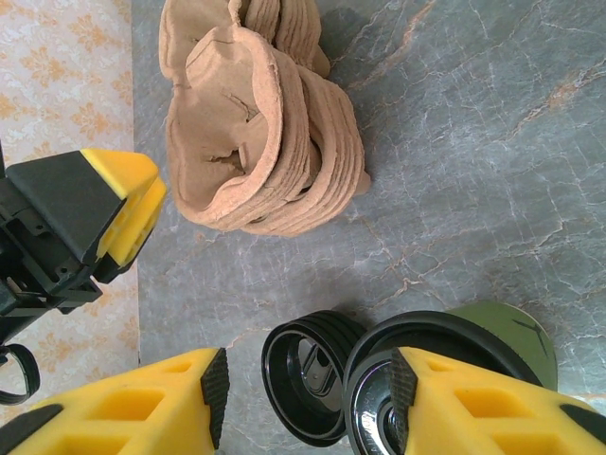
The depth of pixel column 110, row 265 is 23.5 centimetres.
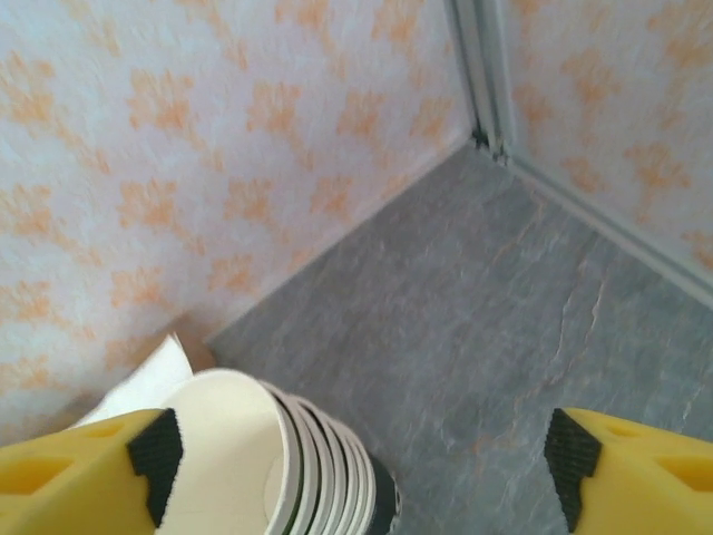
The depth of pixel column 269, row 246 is 49.0 centimetres.
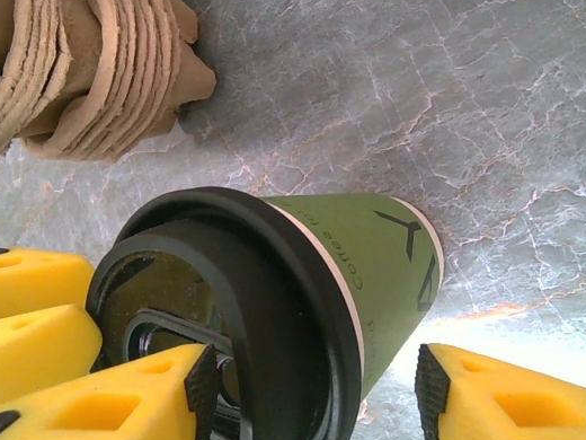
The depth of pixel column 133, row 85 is 19.7 centimetres.
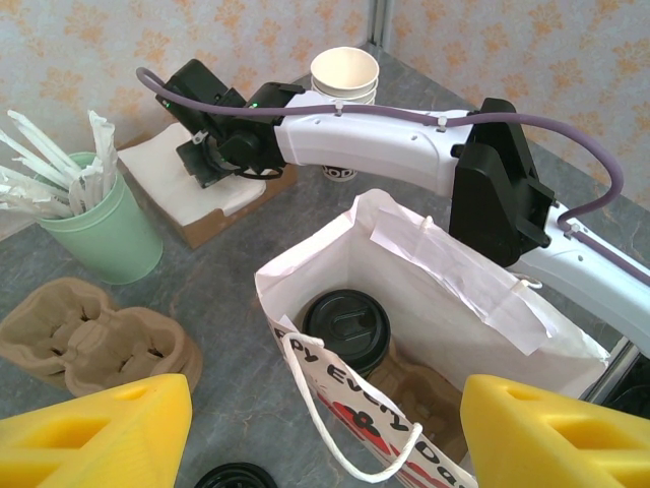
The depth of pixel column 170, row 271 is 57.8 centimetres.
